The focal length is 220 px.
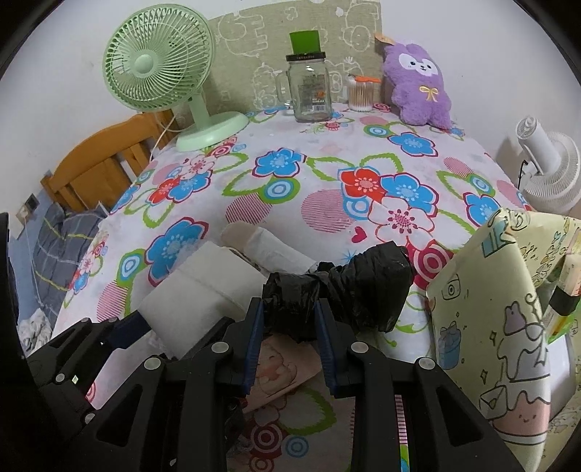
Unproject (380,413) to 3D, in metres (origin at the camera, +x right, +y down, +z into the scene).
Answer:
(0.025, 0.045, 0.045)

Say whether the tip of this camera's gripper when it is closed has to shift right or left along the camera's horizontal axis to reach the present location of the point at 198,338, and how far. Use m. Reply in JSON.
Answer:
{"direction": "left", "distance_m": 0.052}

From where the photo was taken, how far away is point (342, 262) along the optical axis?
0.592 ft

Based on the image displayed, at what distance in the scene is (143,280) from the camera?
0.663ft

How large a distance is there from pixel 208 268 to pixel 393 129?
373mm

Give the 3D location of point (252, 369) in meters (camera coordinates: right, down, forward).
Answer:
(-0.014, 0.045, 0.074)

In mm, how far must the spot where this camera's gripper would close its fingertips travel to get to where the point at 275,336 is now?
26

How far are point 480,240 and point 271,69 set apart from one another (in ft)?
1.76

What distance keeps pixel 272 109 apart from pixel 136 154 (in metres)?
0.45

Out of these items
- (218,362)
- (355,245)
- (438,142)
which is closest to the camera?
(218,362)

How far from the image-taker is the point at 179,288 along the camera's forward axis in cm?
12.8

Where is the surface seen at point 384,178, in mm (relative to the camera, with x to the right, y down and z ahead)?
(113, -84, 240)

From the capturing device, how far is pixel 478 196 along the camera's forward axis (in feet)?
0.66

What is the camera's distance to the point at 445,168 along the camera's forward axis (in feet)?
0.79

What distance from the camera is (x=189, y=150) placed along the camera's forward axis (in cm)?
39.0

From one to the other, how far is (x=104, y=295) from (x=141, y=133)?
0.52 m

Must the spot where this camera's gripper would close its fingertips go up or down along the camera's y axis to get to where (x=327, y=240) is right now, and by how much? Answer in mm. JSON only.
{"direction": "up", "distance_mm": 44}

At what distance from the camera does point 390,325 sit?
0.13 m

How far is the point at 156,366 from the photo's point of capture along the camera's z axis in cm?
6.1

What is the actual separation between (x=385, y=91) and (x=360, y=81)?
128mm

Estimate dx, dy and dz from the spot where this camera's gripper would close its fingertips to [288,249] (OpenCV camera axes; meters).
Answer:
(-0.001, -0.036, 0.041)

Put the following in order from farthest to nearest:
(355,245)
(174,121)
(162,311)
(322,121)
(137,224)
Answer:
(174,121), (322,121), (137,224), (355,245), (162,311)

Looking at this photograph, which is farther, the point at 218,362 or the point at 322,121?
the point at 322,121

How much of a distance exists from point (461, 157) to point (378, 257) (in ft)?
0.98

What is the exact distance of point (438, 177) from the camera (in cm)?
23.0

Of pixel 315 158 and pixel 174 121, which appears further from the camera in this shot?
pixel 174 121

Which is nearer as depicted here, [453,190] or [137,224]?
[453,190]
